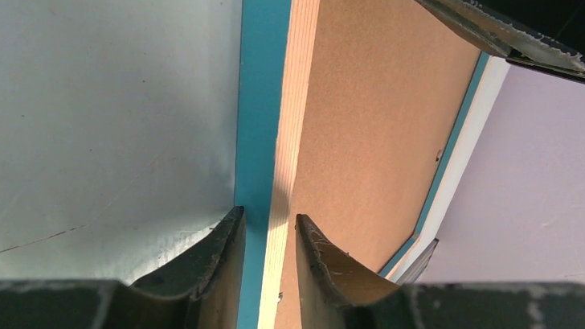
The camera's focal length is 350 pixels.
(1) For the brown backing board near (391, 70), what's the left/right correction for the gripper?
Solution: 0.076 m to the right
(2) How far in the gripper's pointing direction does the brown backing board near (391, 70) lie beyond the fingertips?
Solution: 0.110 m
